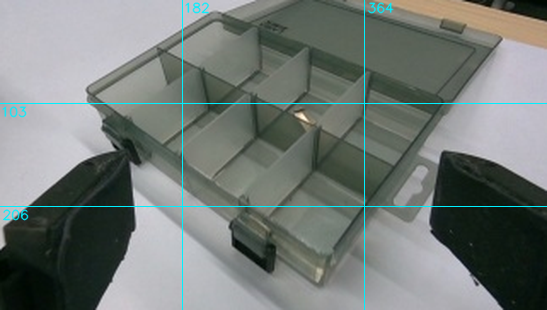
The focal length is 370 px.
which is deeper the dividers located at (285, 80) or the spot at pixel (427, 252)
dividers located at (285, 80)
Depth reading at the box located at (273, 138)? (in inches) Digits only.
9.9
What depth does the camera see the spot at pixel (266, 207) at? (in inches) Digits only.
8.2
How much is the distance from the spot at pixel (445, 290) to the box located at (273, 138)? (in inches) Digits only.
5.1
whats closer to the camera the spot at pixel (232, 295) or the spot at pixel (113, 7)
spot at pixel (232, 295)
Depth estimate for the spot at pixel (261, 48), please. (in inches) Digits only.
11.8
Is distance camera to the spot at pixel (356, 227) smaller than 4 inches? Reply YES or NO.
NO
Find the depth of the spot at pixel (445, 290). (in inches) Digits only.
7.7
